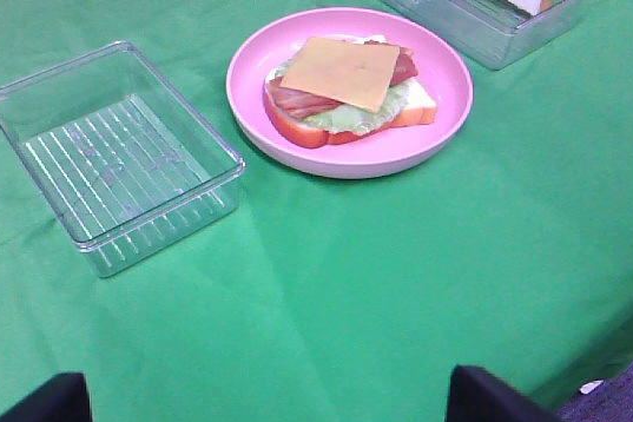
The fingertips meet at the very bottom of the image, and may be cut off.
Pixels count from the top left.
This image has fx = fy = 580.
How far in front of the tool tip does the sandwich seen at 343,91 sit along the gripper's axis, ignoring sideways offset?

Approx. 40.8 cm.

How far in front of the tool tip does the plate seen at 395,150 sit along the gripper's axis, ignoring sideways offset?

Approx. 38.7 cm.

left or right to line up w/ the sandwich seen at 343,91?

Right.

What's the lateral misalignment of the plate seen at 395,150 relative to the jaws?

Right 11.4 cm.

